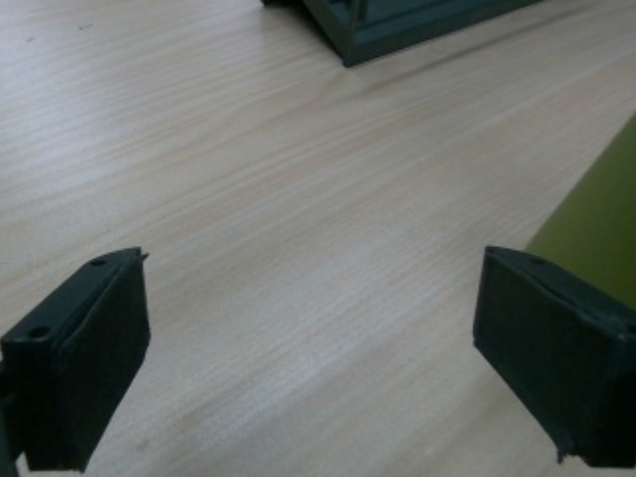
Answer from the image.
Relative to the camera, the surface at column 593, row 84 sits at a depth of 11 inches.
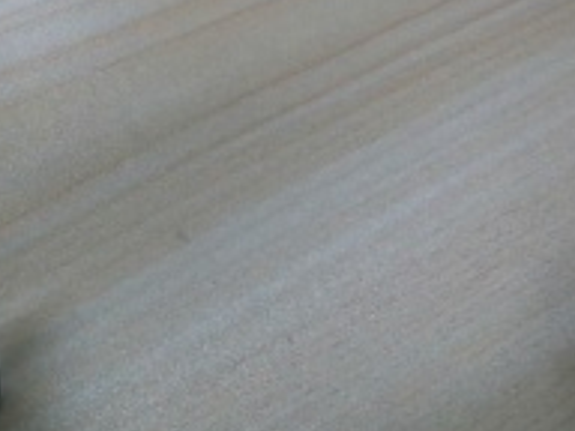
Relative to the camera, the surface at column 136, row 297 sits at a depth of 4 inches.
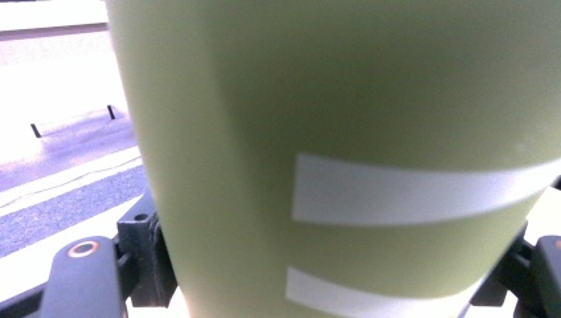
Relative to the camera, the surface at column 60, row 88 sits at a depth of 48 inches.
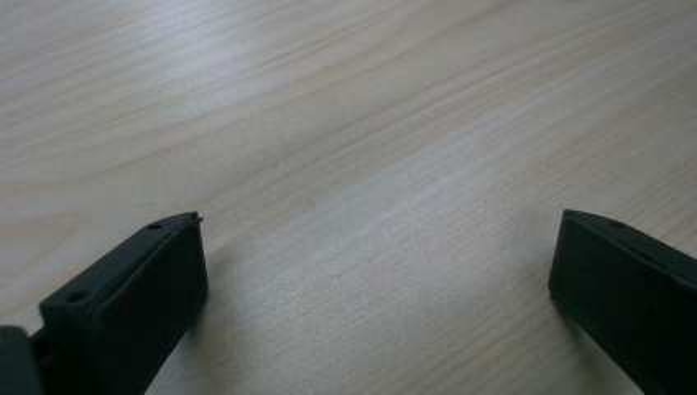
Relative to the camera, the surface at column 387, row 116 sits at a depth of 5 inches.
